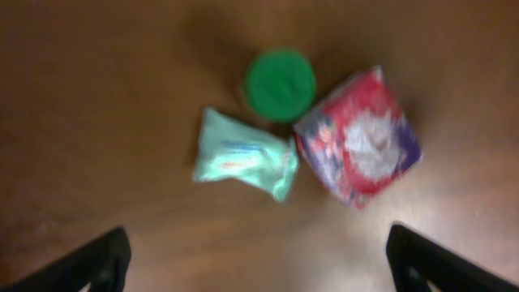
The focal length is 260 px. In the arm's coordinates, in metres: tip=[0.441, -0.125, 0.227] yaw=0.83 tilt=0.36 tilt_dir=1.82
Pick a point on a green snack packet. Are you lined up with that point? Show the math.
Green snack packet: at (246, 155)
Spot straight below the gripper: (223, 150)
Offset right in the picture ≈ 0.026 m
Offset up in the picture ≈ -0.008 m
Picture right, in the arm's axes = (cos(yaw), sin(yaw)) = (cos(0.83), sin(0.83)) = (0.675, 0.738)
Picture up, in the arm's axes = (-sin(yaw), cos(yaw)) = (-0.738, 0.675)
Move = offset right × picture right + offset up × picture up = 0.026 × (0.675, 0.738) + (-0.008) × (-0.738, 0.675) = (0.023, 0.014) m
Target = tip + move = (0.441, -0.125) + (0.023, 0.014) = (0.464, -0.111) m
Length of the move = √(0.023² + 0.014²) = 0.027 m
Lined up (within 0.02 m)? 0.027 ≥ 0.02, so no
